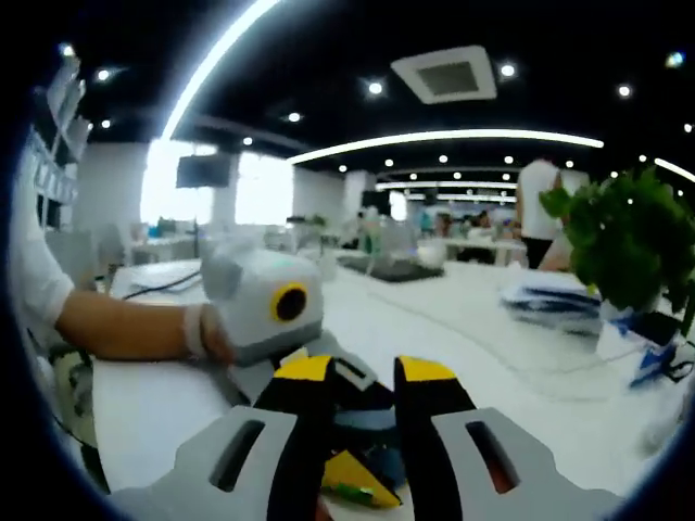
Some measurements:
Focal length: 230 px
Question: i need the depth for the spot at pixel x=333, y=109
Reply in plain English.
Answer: The z-distance from the camera to the spot at pixel x=333, y=109 is 324.9 cm.

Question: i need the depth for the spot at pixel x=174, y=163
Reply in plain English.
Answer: The z-distance from the camera to the spot at pixel x=174, y=163 is 297.9 cm.

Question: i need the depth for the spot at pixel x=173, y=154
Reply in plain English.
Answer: The z-distance from the camera to the spot at pixel x=173, y=154 is 293.4 cm.

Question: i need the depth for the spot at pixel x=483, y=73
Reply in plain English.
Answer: The z-distance from the camera to the spot at pixel x=483, y=73 is 159.4 cm.

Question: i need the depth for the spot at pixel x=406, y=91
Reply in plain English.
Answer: The z-distance from the camera to the spot at pixel x=406, y=91 is 261.8 cm.

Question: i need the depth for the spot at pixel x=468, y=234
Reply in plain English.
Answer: The z-distance from the camera to the spot at pixel x=468, y=234 is 364.5 cm.

